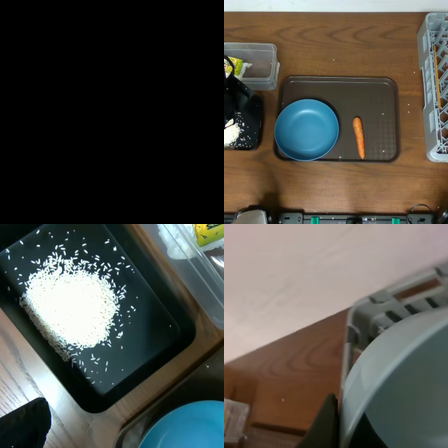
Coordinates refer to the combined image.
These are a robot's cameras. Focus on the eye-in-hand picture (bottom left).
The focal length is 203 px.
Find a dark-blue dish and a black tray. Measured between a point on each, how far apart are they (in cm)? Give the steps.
Dark-blue dish: at (197, 426), depth ≈ 31.3 cm
Black tray: at (153, 358), depth ≈ 30.6 cm
Difference in the image plane ≈ 12.6 cm
Depth difference = 31.3 - 30.6 = 0.7 cm
Total distance = √(difference in the image plane² + depth difference²) = √(12.6² + 0.7²) = 12.6 cm
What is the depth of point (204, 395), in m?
0.318
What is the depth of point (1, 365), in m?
0.277
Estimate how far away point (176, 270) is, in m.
0.305
